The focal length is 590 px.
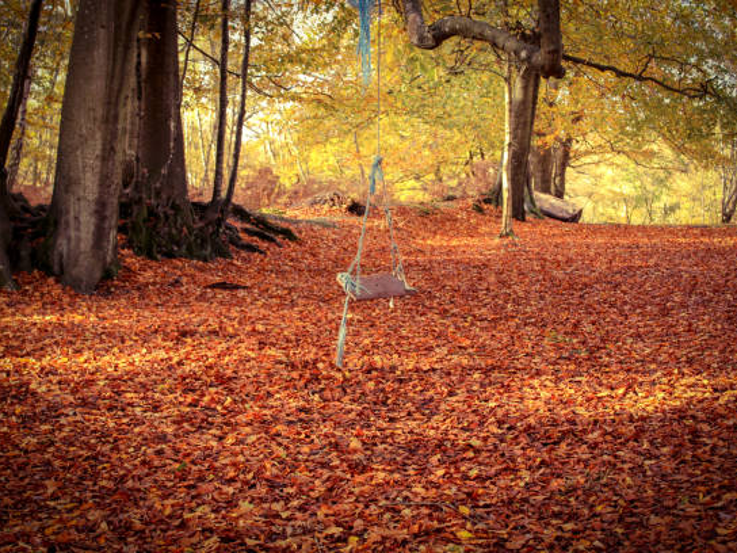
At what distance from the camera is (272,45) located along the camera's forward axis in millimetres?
11848

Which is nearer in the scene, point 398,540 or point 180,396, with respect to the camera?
point 398,540

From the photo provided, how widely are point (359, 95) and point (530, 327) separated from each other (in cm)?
1069

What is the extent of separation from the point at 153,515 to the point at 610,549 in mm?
2253

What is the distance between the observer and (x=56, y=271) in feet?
25.4

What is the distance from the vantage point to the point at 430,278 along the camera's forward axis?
961cm

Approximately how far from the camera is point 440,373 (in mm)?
5338

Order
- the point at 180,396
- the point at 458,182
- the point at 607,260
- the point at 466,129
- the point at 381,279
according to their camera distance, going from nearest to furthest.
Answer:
the point at 180,396 < the point at 381,279 < the point at 607,260 < the point at 466,129 < the point at 458,182

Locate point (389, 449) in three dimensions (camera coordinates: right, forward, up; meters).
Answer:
(0.14, 3.96, -1.15)

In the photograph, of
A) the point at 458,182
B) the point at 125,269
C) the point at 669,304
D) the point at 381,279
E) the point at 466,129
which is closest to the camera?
the point at 381,279

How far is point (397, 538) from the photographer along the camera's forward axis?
290 cm

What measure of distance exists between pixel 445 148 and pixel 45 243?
1511 cm

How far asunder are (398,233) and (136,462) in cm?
1178

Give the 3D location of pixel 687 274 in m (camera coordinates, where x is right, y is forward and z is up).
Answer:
(4.76, 8.84, 0.03)

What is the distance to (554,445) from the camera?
386 centimetres

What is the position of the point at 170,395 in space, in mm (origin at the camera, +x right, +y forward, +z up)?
(-1565, 4679, -935)

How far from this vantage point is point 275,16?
11.0m

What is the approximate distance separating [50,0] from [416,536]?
37.7 ft

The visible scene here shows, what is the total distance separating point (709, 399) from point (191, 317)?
17.1 feet

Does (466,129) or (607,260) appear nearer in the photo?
(607,260)

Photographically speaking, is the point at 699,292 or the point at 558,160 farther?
the point at 558,160

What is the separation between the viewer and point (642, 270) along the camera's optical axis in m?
9.41

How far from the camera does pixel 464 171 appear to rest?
78.7ft
